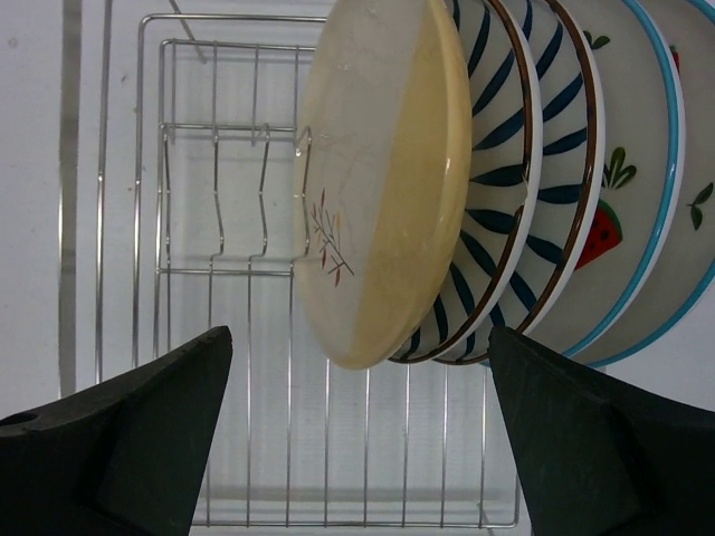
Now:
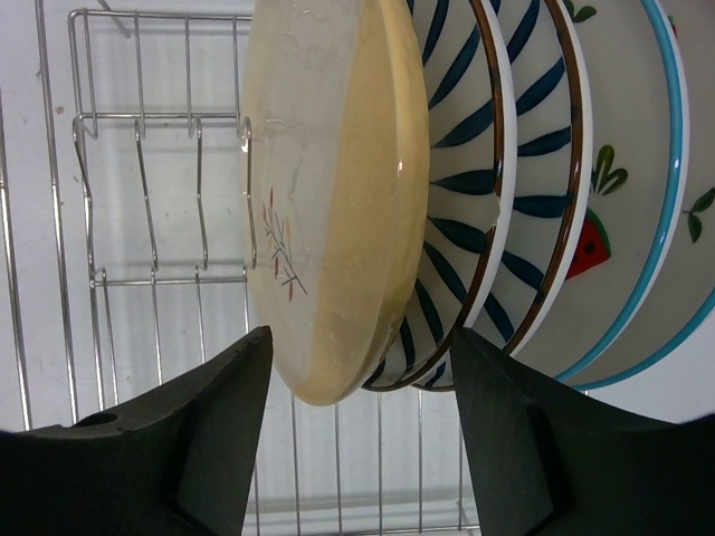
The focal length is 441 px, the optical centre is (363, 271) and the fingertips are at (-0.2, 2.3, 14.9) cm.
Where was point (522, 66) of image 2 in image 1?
[548, 81]
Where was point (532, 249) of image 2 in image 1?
[552, 231]
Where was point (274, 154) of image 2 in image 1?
[328, 161]
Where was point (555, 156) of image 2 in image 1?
[574, 153]
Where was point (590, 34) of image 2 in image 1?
[605, 58]
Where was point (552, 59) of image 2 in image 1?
[573, 75]
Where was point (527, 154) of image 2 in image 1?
[551, 153]
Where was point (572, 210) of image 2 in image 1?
[586, 195]
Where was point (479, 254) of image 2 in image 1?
[508, 234]
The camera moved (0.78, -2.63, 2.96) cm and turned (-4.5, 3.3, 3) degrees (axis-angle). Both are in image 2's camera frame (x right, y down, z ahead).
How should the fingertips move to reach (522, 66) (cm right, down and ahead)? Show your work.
Same point in image 1: (548, 81)
Lens distortion: small
With the camera's turn undone = (548, 81) rotated by (4.5, -3.3, -3) degrees = (514, 34)
Parallax in y = 34 - 66 = -32 px
Pixels from centre = 34 - 271 = -237 px
Depth = (focal length * move down - pixels from centre * move ahead) / parallax = (441 * (-2.63) - (-237) * 2.96) / (-32) = (-1159.83 - (-701.52)) / (-32) = -458.31 / (-32) = 14.3 cm
Right of the camera = (x - centre x) * depth / focal length = (522 - 363) * 14.3 / 441 = 5.2 cm
Down from the camera = (y - centre y) * depth / focal length = (66 - 271) * 14.3 / 441 = -6.6 cm
Offset = (right, down, depth) - fingertips = (5.2, -6.6, 14.3) - (-0.2, 2.3, 14.9) = (5.4, -8.9, -0.6) cm
If I closed now, would that point be between the fingertips? no
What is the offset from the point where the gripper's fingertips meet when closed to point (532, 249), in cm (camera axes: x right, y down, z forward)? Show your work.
Same point in image 1: (552, 231)
Lens distortion: small
With the camera's turn undone = (552, 231) rotated by (4.5, -3.3, -3) degrees = (521, 188)
Parallax in y = 188 - 249 = -61 px
Pixels from centre = 188 - 271 = -83 px
Depth = (focal length * move down - pixels from centre * move ahead) / parallax = (441 * (-2.63) - (-83) * 2.96) / (-61) = (-1159.83 - (-245.68)) / (-61) = -914.15 / (-61) = 15.0 cm
Right of the camera = (x - centre x) * depth / focal length = (532 - 363) * 15.0 / 441 = 5.7 cm
Down from the camera = (y - centre y) * depth / focal length = (249 - 271) * 15.0 / 441 = -0.7 cm
Offset = (right, down, depth) - fingertips = (5.7, -0.7, 15.0) - (-0.2, 2.3, 14.9) = (5.9, -3.0, 0.1) cm
If I closed now, would that point be between the fingertips? no
